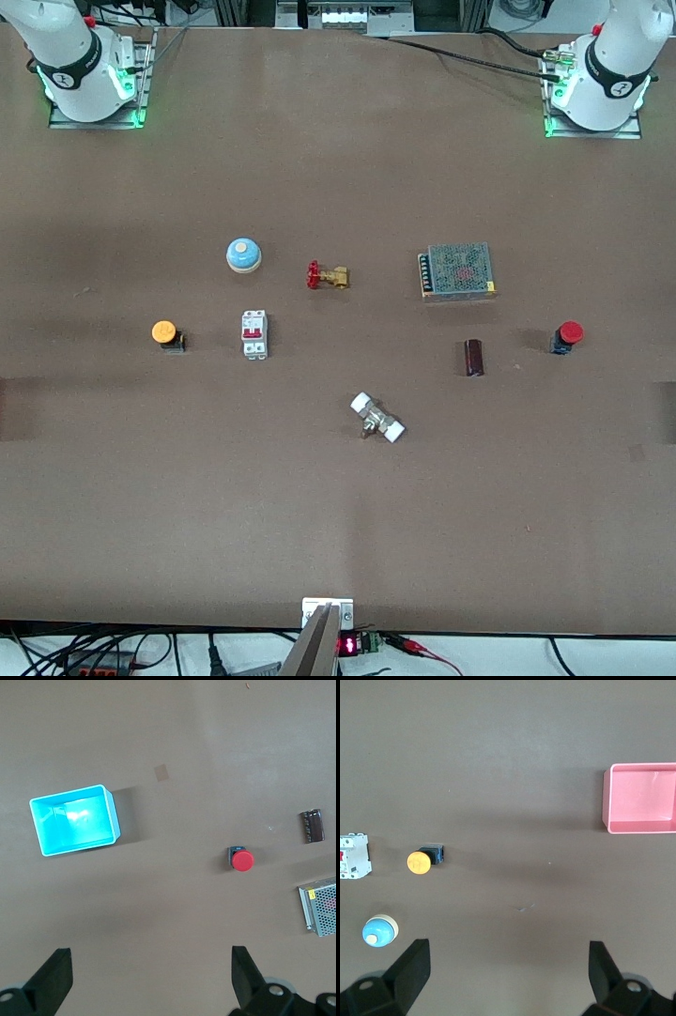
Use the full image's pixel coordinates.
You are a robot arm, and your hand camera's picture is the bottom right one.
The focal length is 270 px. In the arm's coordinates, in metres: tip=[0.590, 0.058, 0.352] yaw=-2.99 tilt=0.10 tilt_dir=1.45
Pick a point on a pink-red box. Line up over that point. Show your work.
Pink-red box: at (653, 798)
Where the gripper would land: (527, 840)
Offset right in the picture ≈ 0.228 m
Offset up in the picture ≈ 0.076 m
Picture right, in the arm's axes = (cos(yaw), sin(yaw)) = (cos(-2.99), sin(-2.99)) = (-0.989, -0.151)
Picture up, in the arm's axes = (-sin(yaw), cos(yaw)) = (0.151, -0.989)
Move = offset right * picture right + offset up * picture up = 0.228 * (-0.989, -0.151) + 0.076 * (0.151, -0.989) = (-0.214, -0.110) m
New position = tip + move = (0.590, 0.058) + (-0.214, -0.110) = (0.376, -0.052) m
Length of the move = sqrt((-0.214)^2 + (-0.110)^2) = 0.241 m
Lined up before moving (within 0.02 m)? 0.241 >= 0.02, so no
